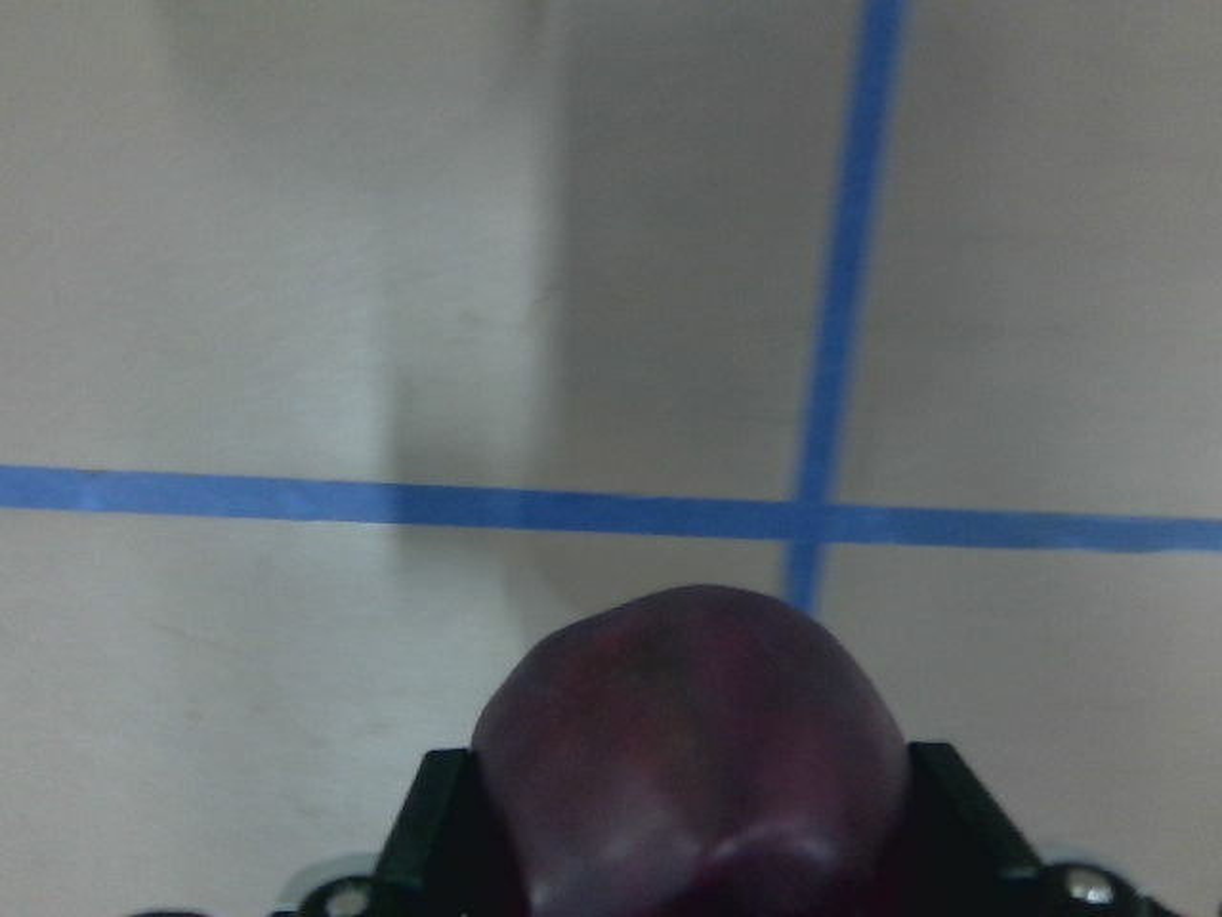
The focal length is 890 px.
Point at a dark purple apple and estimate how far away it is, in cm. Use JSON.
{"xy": [694, 755], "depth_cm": 12.5}
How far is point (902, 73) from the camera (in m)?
0.222
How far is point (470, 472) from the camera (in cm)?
23.2
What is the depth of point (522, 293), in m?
0.223
